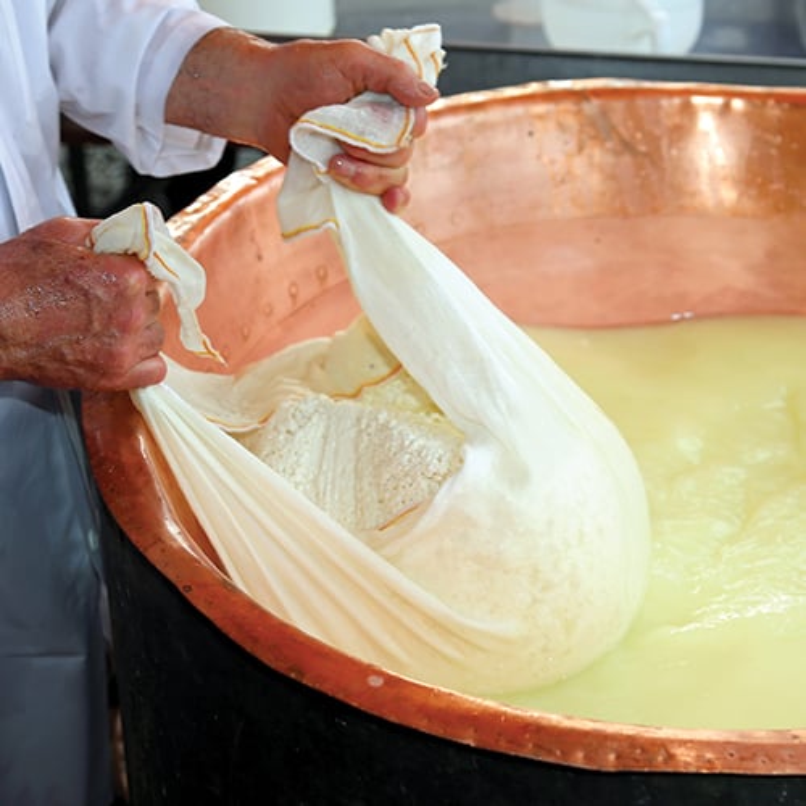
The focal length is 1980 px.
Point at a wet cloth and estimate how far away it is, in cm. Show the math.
Pixel: (486, 519)
Edges: (292, 132), (524, 684)
Size in pixels = sqrt((524 - 292)**2 + (684 - 132)**2) = 599 px
True size ~ 39.0 cm
Distance from the camera = focal length * true size / size in pixels = 1980 * 39.0 / 599 = 128.9 cm
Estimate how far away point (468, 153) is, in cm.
173.2
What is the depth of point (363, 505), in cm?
131.5
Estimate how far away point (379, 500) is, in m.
1.307
